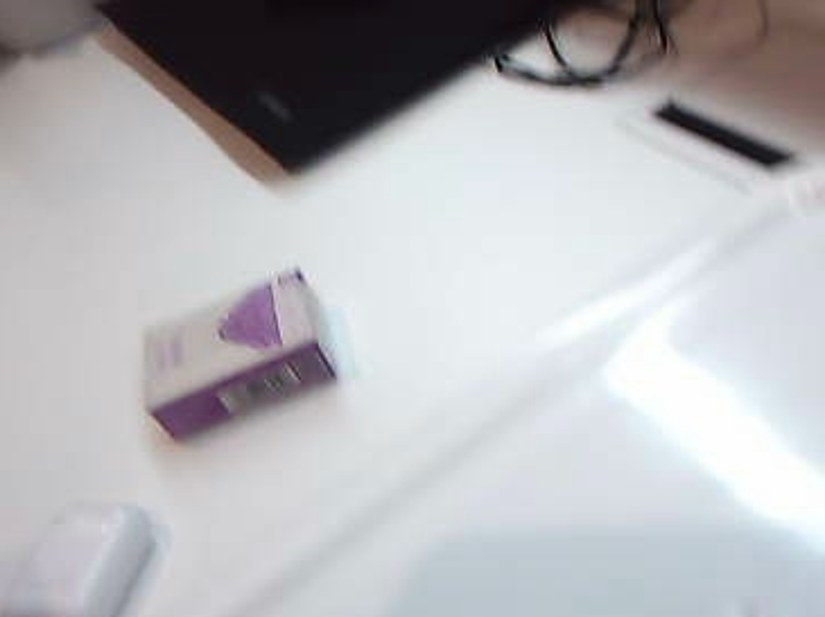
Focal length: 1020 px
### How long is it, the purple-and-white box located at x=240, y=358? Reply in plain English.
It measures roughly 7.9 centimeters.

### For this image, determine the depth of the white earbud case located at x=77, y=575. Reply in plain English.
Roughly 37.1 centimeters from the viewpoint.

